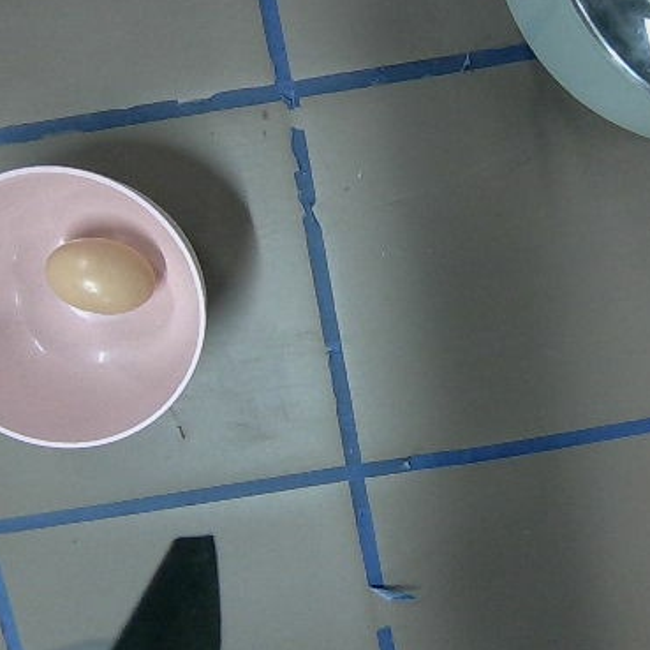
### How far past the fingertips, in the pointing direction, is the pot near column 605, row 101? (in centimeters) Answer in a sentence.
Projected onto the approach axis, the distance from the fingertips to the pot near column 605, row 101 comes to 23.1 cm.

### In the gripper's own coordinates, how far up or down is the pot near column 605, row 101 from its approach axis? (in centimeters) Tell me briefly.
The gripper should go 10.8 cm up.

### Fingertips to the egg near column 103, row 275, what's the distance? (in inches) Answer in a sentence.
The egg near column 103, row 275 lies roughly 13.5 in from the fingertips.

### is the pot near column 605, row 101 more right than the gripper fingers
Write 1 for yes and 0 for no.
1

